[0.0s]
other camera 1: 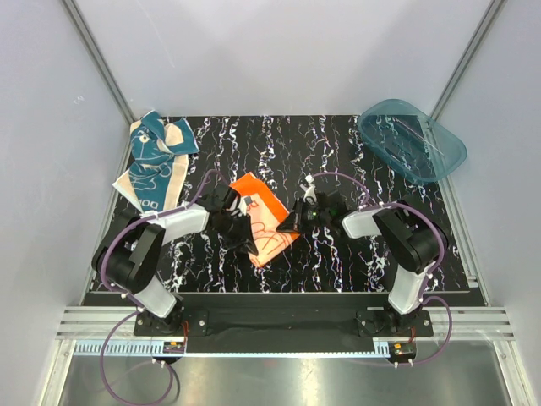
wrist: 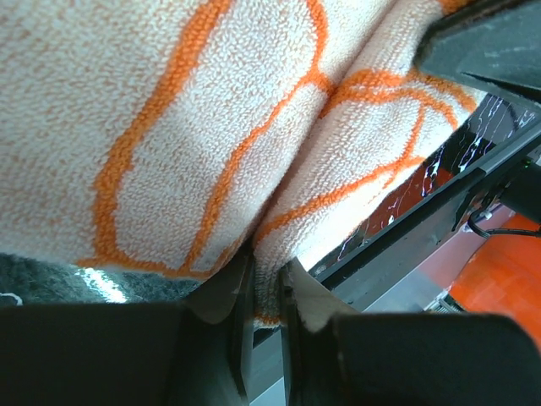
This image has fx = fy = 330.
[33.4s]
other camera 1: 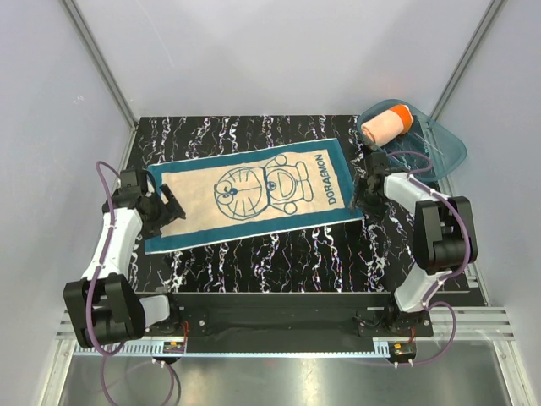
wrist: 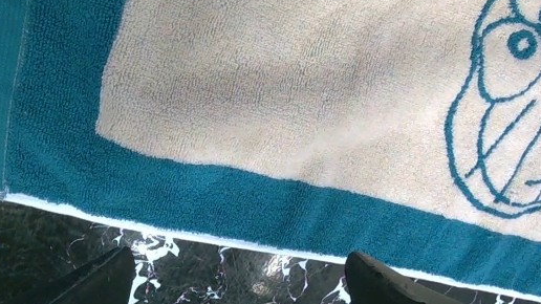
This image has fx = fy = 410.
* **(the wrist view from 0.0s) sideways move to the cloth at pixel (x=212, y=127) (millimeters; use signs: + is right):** -13
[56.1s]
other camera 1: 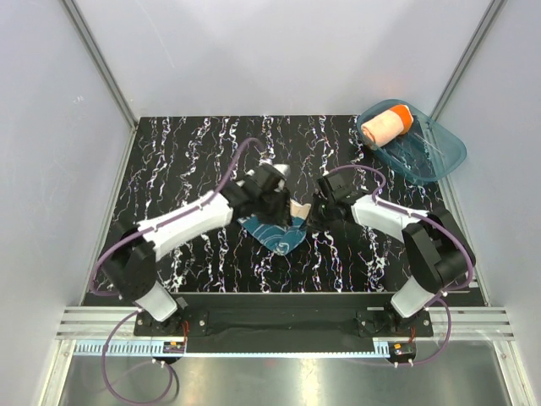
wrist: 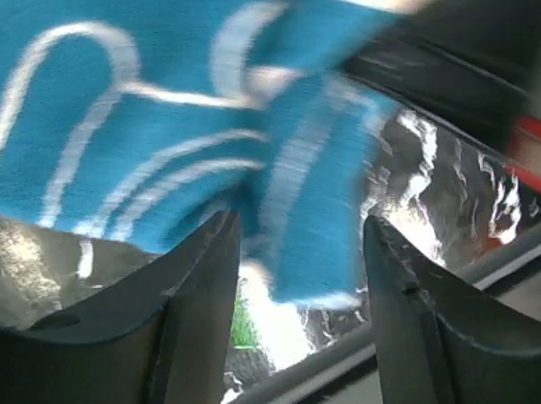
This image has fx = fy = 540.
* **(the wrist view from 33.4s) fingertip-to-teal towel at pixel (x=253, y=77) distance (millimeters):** 107
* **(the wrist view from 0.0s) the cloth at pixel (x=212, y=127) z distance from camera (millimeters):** 83
